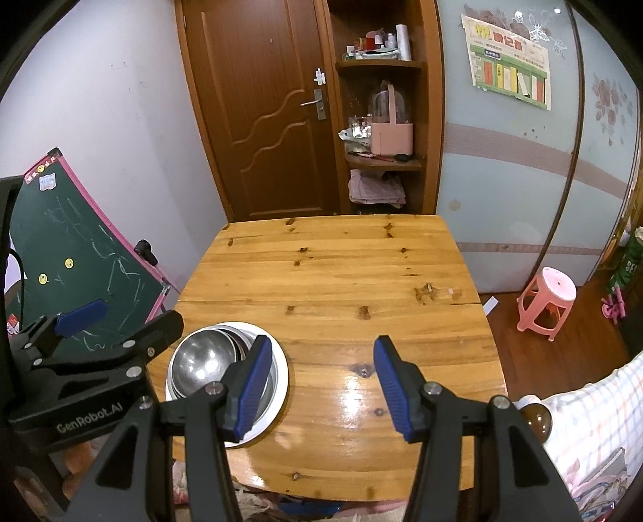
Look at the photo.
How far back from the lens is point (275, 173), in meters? 1.515 m or so.
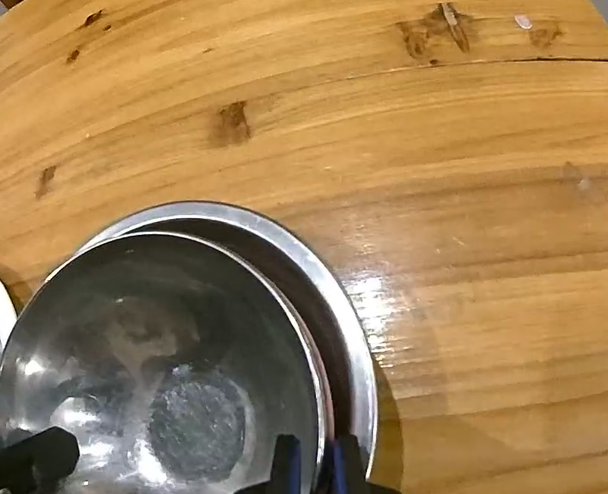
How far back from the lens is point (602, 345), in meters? 0.160 m or so.
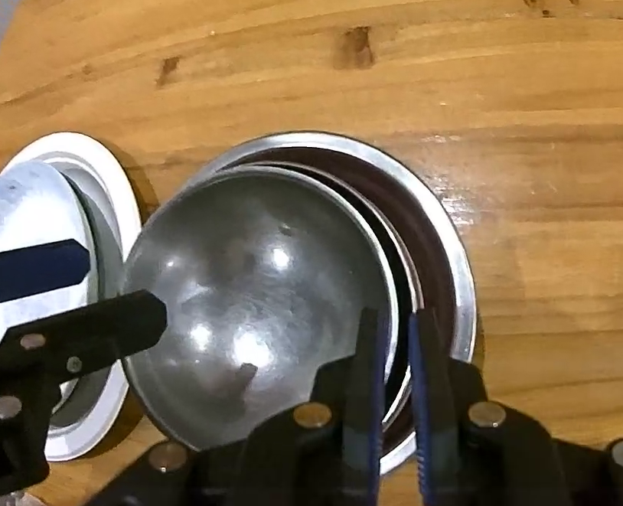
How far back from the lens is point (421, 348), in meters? 0.102 m or so.
